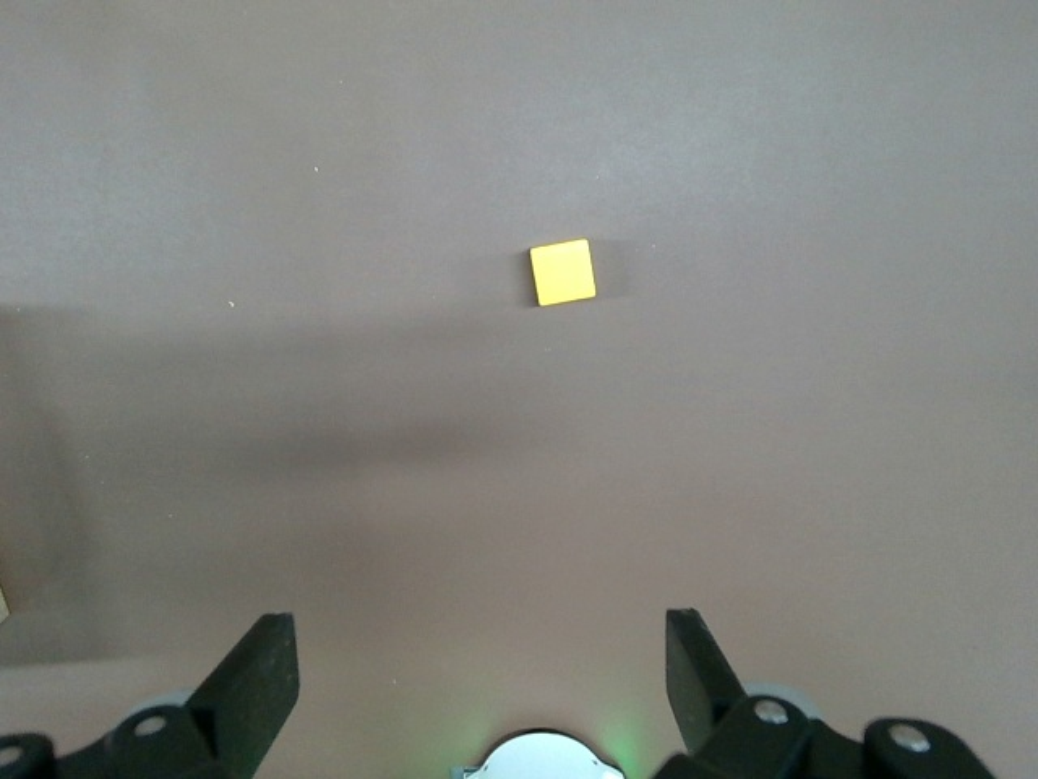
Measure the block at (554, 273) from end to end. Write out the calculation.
Actual size ≈ 5.1 cm
Opposite edges: (533, 277), (591, 267)
Size in pixels = √((591 - 533)² + (277 - 267)²) = 59 px
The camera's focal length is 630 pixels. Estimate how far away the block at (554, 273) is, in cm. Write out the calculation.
Distance = focal length · actual size / size in pixels = 630 · 5.1 / 59 = 54.5 cm
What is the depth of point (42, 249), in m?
0.582
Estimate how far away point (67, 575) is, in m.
0.671
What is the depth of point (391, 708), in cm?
71.0
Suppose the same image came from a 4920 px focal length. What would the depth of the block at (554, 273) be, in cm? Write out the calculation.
Distance = focal length · actual size / size in pixels = 4920 · 5.1 / 59 = 425.3 cm
